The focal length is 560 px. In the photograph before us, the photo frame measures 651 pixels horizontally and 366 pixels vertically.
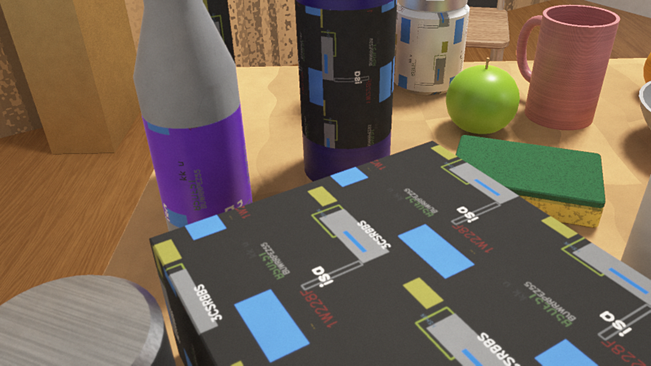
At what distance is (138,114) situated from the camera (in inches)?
105.01

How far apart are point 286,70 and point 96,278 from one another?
49.3cm

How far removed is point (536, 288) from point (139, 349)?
0.165m

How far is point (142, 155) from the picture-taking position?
7.709 ft

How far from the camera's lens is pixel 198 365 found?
26.3 centimetres

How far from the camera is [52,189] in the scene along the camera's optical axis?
2149mm

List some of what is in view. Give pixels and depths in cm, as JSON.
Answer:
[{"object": "sponge", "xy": [543, 176], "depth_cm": 43.4}, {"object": "mug", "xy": [567, 64], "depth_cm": 51.0}]

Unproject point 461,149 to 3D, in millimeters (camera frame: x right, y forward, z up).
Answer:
(113, 471, 28)

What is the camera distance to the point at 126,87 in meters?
2.517

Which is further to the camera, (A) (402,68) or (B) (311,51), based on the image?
(A) (402,68)

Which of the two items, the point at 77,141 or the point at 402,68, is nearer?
the point at 402,68

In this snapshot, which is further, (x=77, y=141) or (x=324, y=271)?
(x=77, y=141)

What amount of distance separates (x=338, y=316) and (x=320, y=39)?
230 mm

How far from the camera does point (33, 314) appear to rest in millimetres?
213

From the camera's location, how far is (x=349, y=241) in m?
0.276

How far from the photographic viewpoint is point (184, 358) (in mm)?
312

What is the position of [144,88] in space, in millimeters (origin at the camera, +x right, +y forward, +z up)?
(-101, 315, 53)
